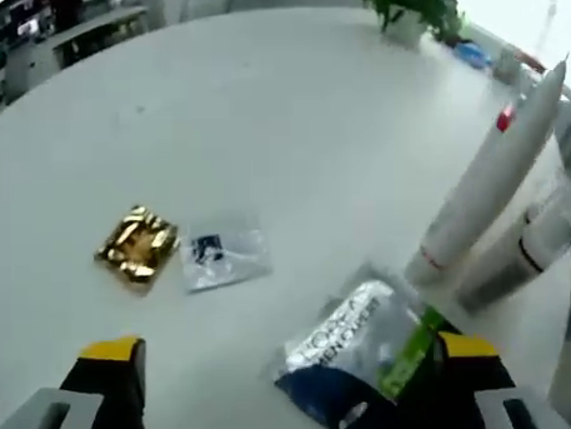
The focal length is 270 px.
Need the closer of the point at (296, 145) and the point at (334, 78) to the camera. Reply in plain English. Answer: The point at (296, 145).
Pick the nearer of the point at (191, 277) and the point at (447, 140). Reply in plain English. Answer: Pretty sure it's the point at (191, 277).
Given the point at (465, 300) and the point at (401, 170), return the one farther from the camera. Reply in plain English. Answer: I think the point at (401, 170).
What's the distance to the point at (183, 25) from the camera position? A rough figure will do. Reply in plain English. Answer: Somewhere near 67 centimeters.
